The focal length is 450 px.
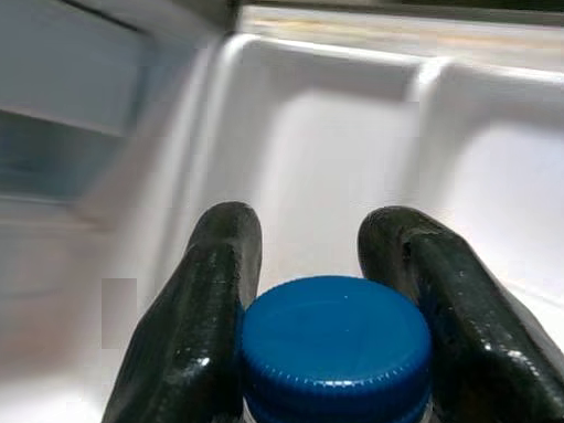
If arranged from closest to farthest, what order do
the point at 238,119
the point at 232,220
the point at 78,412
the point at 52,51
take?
the point at 232,220, the point at 238,119, the point at 52,51, the point at 78,412

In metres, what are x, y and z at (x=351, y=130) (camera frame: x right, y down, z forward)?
(0.045, -0.053, 0.290)

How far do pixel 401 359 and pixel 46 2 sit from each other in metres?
0.410

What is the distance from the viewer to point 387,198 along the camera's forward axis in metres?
0.271

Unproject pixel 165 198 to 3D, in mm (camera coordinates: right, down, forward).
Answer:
(-102, -12, 388)

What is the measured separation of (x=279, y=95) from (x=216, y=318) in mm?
273

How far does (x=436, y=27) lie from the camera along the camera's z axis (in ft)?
0.850

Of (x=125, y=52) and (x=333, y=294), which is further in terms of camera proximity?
(x=125, y=52)

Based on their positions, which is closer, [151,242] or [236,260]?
[236,260]

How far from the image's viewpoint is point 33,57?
0.362 meters

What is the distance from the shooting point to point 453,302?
64 mm

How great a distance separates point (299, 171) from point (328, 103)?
5.1cm

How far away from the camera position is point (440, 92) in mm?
250

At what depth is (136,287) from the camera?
40.5 cm

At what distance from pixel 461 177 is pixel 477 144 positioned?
0.066 feet

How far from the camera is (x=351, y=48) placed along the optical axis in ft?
0.936

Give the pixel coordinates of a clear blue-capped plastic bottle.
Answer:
[336, 361]

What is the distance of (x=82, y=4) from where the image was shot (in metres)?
0.368
